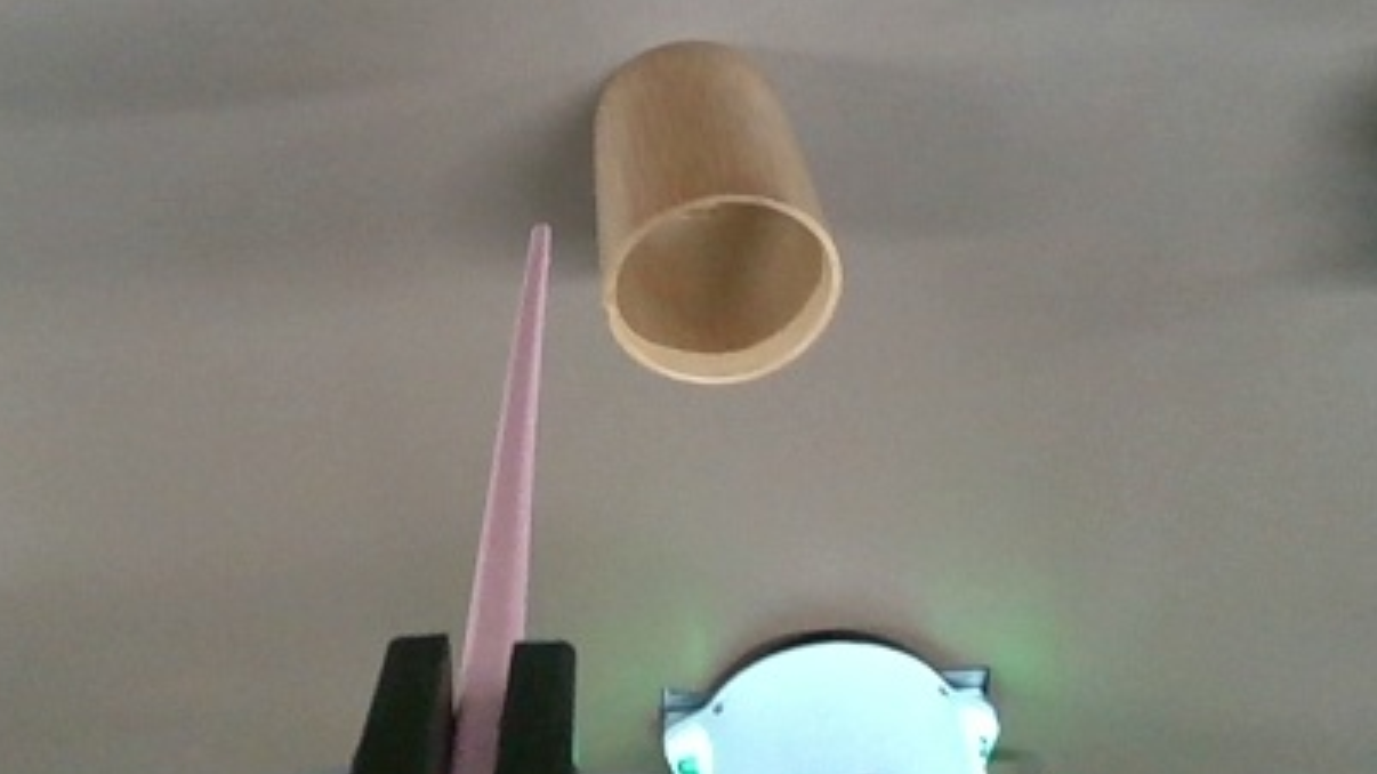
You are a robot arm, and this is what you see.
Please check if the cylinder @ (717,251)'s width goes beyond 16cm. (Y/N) N
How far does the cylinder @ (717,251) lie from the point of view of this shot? approx. 53.5cm
